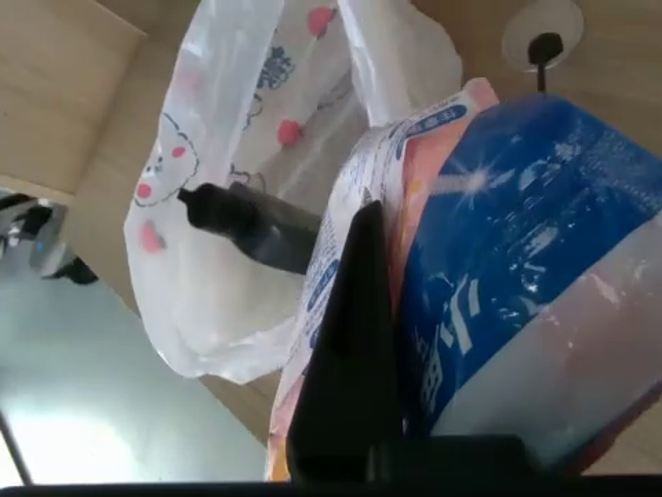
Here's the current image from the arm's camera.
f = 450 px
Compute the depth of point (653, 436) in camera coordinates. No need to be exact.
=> 23 cm
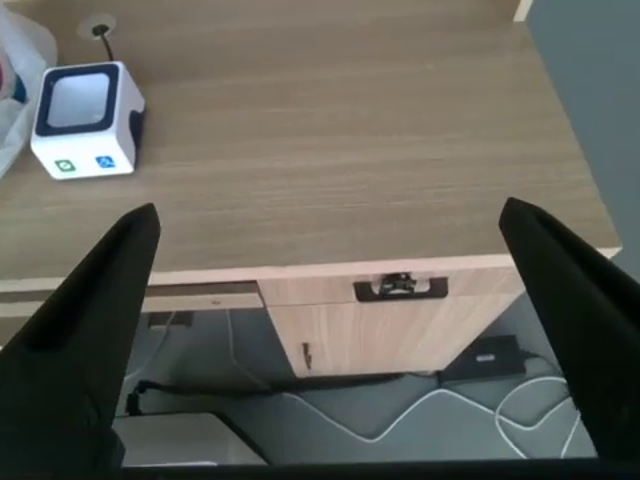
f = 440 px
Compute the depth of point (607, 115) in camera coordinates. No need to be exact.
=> 147 cm
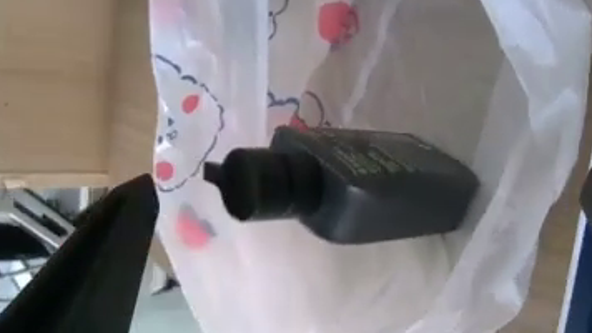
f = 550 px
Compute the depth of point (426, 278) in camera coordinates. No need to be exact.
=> 29 cm
